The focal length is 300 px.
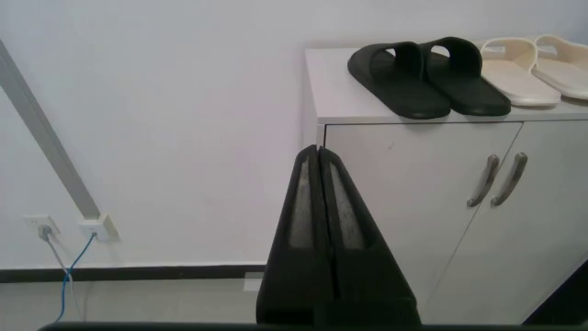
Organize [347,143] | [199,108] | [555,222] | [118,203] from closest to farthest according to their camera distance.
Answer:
[347,143], [555,222], [199,108], [118,203]

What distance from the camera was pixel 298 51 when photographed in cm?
51.9

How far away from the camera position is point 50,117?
57.1 cm

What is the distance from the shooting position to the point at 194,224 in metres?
0.76

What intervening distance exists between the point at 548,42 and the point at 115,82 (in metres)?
0.67

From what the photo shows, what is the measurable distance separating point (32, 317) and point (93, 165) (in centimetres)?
53.0

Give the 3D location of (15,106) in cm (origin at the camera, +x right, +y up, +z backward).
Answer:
(-49.6, 11.3, -53.7)

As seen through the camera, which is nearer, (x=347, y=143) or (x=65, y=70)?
(x=347, y=143)

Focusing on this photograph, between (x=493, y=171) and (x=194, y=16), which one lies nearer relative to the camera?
(x=493, y=171)

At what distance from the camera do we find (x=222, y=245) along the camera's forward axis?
0.81m

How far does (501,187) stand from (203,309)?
77.5 cm

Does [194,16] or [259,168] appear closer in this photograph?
[194,16]

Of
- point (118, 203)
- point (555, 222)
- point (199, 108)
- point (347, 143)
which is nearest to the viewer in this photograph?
point (347, 143)

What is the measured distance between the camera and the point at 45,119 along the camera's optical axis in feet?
1.87

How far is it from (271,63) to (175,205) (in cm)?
41.0

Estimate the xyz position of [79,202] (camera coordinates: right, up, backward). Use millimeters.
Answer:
(-482, -78, -681)

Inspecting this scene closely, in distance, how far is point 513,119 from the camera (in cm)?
32.4

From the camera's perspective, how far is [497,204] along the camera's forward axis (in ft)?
1.29

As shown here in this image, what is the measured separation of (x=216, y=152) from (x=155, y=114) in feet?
0.45

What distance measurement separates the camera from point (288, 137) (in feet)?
2.01

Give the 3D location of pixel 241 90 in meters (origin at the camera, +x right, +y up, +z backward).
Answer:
(-0.090, 0.145, -0.554)

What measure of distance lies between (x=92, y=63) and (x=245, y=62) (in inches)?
10.43

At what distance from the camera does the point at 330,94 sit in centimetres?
34.9
